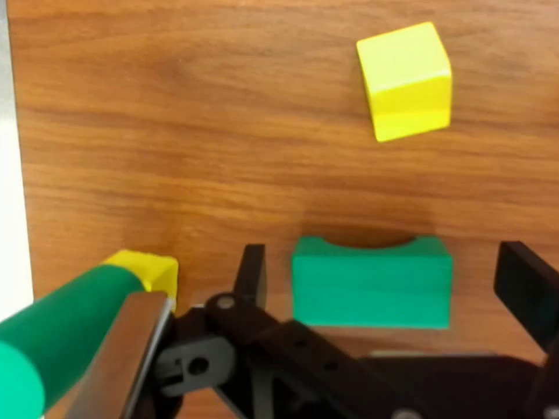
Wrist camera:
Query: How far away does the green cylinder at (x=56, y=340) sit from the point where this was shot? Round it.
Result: 13cm
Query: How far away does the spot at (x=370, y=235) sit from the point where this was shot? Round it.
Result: 18cm
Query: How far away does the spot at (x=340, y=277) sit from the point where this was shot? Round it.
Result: 16cm
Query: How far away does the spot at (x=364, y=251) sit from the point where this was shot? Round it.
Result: 16cm
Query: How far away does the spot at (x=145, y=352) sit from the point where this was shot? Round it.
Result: 10cm
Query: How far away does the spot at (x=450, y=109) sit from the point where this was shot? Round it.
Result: 17cm
